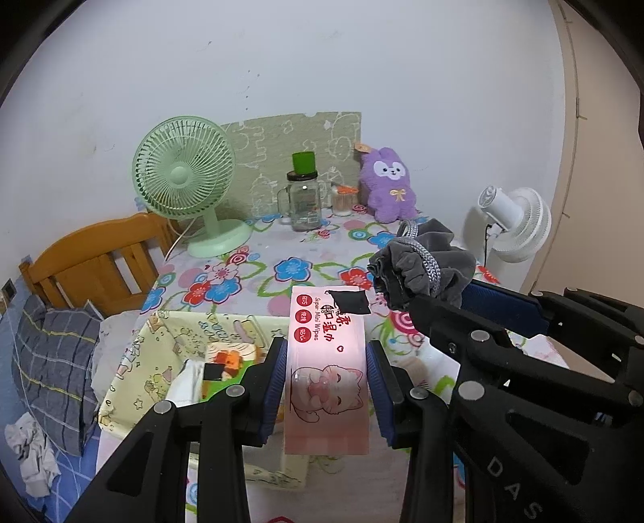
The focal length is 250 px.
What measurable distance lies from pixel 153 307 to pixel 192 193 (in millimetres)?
238

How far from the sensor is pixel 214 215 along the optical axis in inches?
21.66

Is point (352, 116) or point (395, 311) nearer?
point (395, 311)

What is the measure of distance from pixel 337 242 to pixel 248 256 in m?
0.199

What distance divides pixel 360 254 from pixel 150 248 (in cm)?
65.9

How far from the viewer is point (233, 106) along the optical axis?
0.492 m

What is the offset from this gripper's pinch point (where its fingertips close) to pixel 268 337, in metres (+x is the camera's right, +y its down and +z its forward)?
(-0.058, 0.024, 0.119)

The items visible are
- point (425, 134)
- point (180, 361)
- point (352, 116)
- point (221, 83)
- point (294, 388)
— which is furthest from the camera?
point (425, 134)

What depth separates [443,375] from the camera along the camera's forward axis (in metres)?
0.276

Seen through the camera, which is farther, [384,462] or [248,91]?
[248,91]

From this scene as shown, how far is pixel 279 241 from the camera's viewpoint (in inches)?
22.26

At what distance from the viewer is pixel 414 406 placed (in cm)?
7.2

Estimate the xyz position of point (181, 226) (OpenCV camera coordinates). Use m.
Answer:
(-0.438, -0.167, 0.655)

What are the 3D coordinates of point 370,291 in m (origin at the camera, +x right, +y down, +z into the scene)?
(0.077, 0.017, 0.414)

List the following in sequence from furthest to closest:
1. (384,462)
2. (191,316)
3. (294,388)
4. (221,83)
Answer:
1. (221,83)
2. (191,316)
3. (384,462)
4. (294,388)

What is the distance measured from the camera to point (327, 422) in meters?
0.101

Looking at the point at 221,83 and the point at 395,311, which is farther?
the point at 221,83

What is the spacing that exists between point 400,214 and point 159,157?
0.575m

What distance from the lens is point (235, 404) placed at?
0.233ft

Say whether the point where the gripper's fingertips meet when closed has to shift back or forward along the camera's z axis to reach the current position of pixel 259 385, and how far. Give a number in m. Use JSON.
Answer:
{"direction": "back", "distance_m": 0.047}

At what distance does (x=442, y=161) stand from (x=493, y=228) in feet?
0.940

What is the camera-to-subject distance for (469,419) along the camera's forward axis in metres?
0.043

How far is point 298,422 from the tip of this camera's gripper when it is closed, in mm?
44

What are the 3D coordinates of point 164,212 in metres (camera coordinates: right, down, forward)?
(-0.331, -0.142, 0.422)

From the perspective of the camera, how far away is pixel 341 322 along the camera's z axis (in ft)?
0.427

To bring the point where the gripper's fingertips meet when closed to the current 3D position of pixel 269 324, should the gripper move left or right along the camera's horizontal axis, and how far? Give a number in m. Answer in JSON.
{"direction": "left", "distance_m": 0.055}

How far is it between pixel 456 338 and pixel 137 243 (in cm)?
83.9
